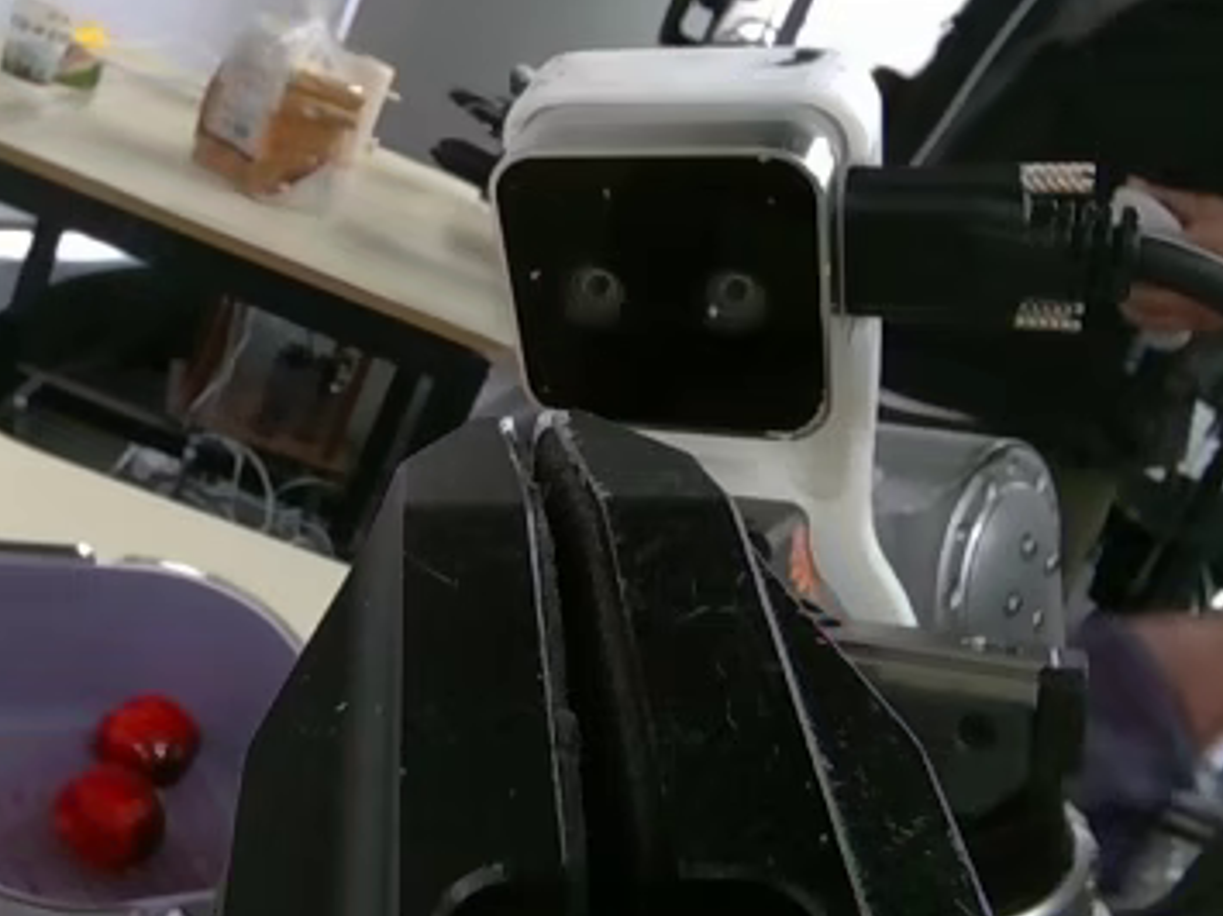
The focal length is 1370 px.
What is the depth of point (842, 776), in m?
0.062
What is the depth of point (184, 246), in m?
1.263
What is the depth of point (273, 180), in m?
1.485
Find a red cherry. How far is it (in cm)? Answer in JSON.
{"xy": [105, 814], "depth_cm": 39.1}
